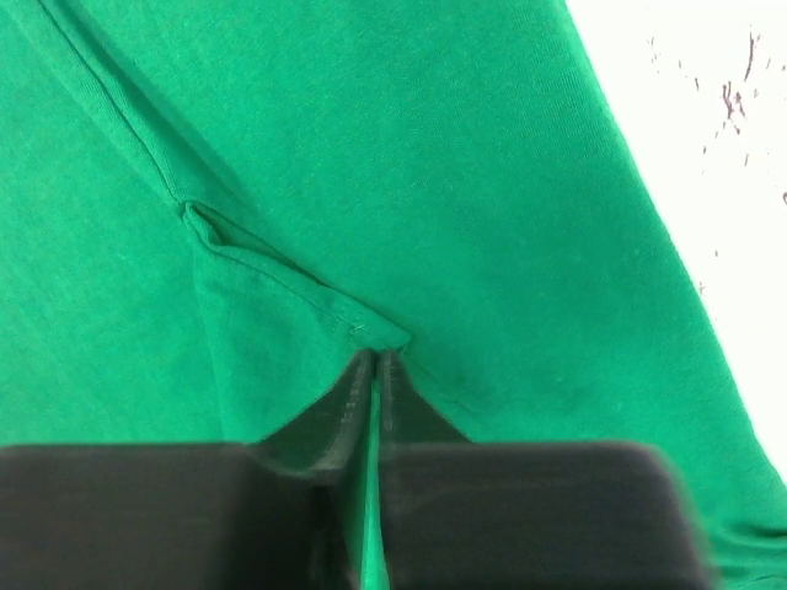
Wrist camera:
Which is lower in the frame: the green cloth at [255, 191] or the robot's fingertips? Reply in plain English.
The robot's fingertips are lower in the frame.
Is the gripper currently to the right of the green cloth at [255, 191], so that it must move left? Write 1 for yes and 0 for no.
1
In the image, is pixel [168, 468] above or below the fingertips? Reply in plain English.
Pixel [168, 468] appears below the fingertips in the image.
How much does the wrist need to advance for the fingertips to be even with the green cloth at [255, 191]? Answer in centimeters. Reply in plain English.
Close to 4 cm.
